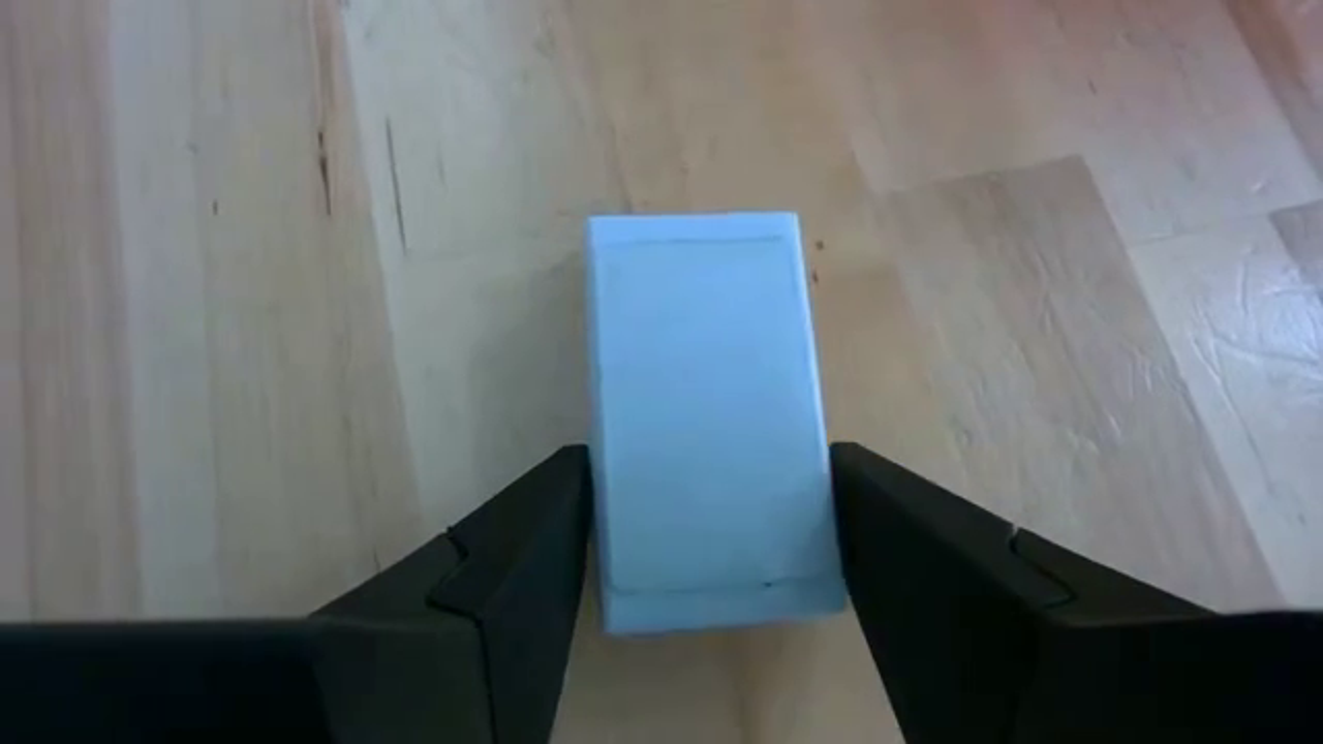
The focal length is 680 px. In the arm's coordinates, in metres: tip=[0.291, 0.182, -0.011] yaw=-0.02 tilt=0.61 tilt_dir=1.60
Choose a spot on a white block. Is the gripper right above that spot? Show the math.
White block: at (701, 404)
Spot straight below the gripper: (724, 486)
Gap right in the picture ≈ -0.004 m
Gap up in the picture ≈ 0.010 m
Picture right, in the arm's axes = (cos(yaw), sin(yaw)) = (cos(-0.02), sin(-0.02)) = (1.000, -0.020)
Picture up, in the arm's axes = (-sin(yaw), cos(yaw)) = (0.020, 1.000)
Move = gap right × picture right + gap up × picture up = -0.004 × (1.000, -0.020) + 0.010 × (0.020, 1.000) = (-0.004, 0.010) m
New position = tip + move = (0.291, 0.182) + (-0.004, 0.010) = (0.287, 0.192) m
Distance to move = √((-0.004)² + 0.010²) = 0.011 m
Lined up (within 0.02 m)? 0.011 < 0.02, so yes
